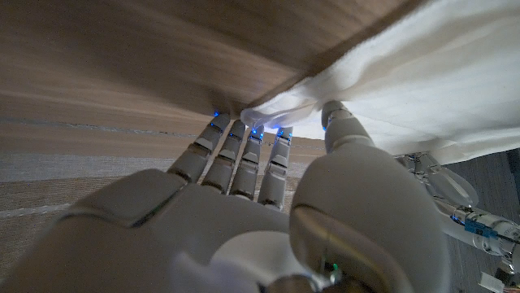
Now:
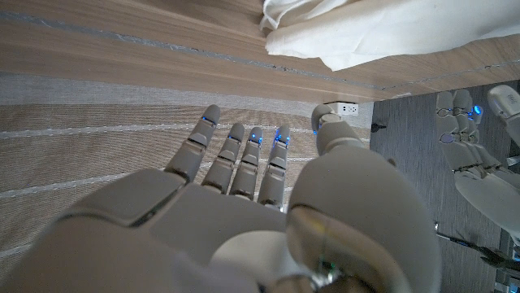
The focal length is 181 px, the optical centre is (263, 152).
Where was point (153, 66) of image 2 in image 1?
[123, 144]
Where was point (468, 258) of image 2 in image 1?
out of view
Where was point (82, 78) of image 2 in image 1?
[49, 153]
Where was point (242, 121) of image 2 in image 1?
hidden
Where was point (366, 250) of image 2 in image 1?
on the gripper
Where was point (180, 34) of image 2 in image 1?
[142, 122]
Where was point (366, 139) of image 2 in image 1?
hidden
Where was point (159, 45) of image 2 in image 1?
[122, 131]
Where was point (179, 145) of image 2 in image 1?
hidden
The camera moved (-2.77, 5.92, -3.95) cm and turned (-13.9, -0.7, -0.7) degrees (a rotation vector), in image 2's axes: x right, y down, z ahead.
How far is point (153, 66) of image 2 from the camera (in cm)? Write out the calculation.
In image 1: (123, 144)
Lens distortion: small, but non-square pixels can throw off triangulation
Estimated depth ≈ 33.9 cm
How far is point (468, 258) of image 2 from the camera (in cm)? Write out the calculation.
In image 1: out of view, so can't triangulate
Estimated depth ≈ 135.3 cm
